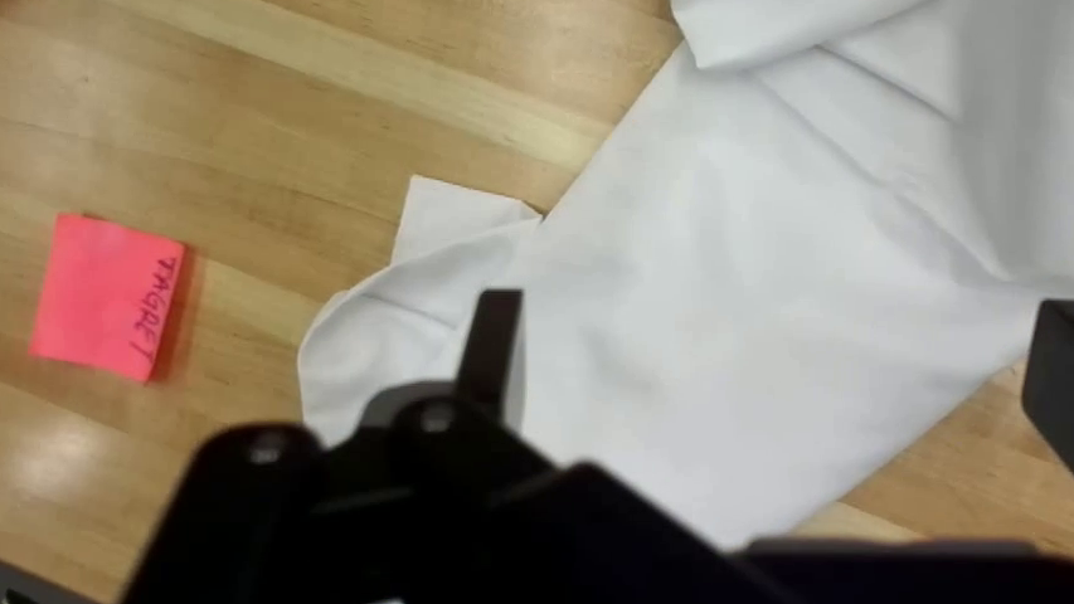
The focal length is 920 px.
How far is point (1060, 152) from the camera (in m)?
0.355
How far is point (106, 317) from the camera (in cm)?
48.0
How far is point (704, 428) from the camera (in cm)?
41.5
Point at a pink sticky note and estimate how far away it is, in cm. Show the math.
Pixel: (116, 263)
Endpoints: (89, 364), (123, 226)
Apparent size = √((123 - 89)² + (364 - 226)²) = 142 px
True size ≈ 7.6 cm
Distance = focal length × true size / apparent size = 920 × 7.6 / 142 = 49.2 cm
